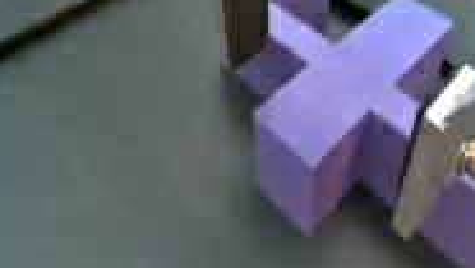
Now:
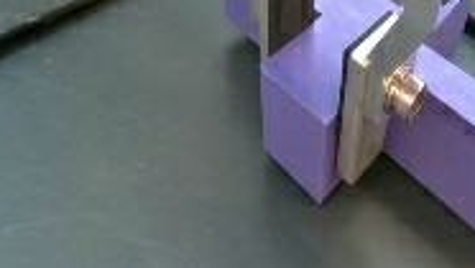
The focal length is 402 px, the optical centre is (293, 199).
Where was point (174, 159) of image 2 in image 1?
[127, 183]
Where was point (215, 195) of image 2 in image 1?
[165, 217]
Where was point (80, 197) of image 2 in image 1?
[36, 224]
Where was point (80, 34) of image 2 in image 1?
[35, 60]
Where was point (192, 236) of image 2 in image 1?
[143, 256]
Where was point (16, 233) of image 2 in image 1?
out of view
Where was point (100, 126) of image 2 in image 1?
[56, 153]
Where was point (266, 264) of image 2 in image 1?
out of view
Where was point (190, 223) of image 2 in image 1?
[141, 244]
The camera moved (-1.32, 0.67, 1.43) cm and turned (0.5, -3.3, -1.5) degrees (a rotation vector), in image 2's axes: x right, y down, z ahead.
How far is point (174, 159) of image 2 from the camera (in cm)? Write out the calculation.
In image 1: (127, 183)
Lens distortion: small, but non-square pixels can throw off triangulation
Depth: about 15.9 cm
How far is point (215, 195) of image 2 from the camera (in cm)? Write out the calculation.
In image 1: (165, 217)
Lens distortion: small
Corrected for the turn = (165, 217) rotated by (-0.5, 3.3, 1.5) degrees = (190, 217)
Parallax in x = 190 - 215 = -25 px
Pixels from centre = 190 - 293 = -103 px
Depth = (focal length * move right - pixels from centre * move ahead) / parallax = (402 * (-1.32) - (-103) * 1.43) / (-25) = (-530.64 - (-147.29)) / (-25) = -383.35 / (-25) = 15.3 cm
